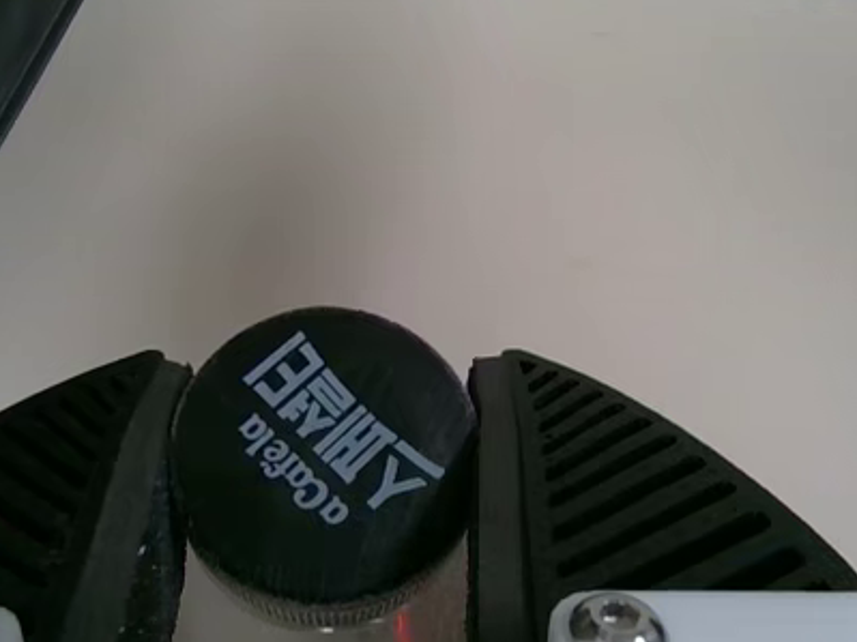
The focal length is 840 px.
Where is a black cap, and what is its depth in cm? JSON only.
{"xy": [323, 432], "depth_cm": 10.7}
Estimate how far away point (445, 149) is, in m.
0.30
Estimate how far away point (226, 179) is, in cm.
29.2
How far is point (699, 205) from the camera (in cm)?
28.9
